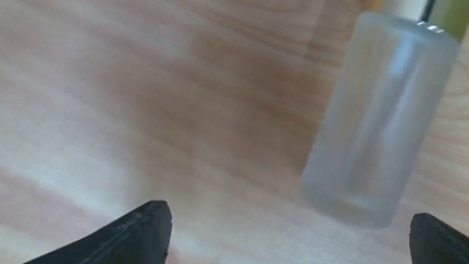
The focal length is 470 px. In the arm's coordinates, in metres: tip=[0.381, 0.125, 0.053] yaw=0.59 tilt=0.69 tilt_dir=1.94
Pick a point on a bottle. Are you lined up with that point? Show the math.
Bottle: pixel (409, 30)
Where the gripper would land if lowered vertically: (272, 186)
Offset right in the image ≈ 0.040 m
Offset up in the image ≈ 0.059 m
Image right, in the arm's axes = (cos(yaw), sin(yaw)) = (cos(0.59), sin(0.59)) = (0.831, 0.556)
Image up, in the arm's axes = (-sin(yaw), cos(yaw)) = (-0.556, 0.831)
Move = offset right * image right + offset up * image up = 0.040 * (0.831, 0.556) + 0.059 * (-0.556, 0.831) = (0.000, 0.071) m
New position = tip + move = (0.381, 0.125) + (0.000, 0.071) = (0.381, 0.196) m
Distance to move = sqrt(0.000^2 + 0.071^2) = 0.071 m
Lined up (within 0.02 m)? 0.071 >= 0.02, so no
